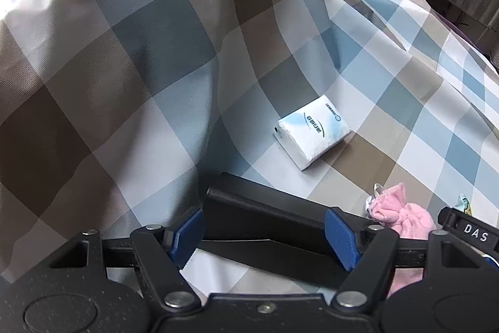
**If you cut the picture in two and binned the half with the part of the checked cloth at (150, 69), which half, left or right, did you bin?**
left

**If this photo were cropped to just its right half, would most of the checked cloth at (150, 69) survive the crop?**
no

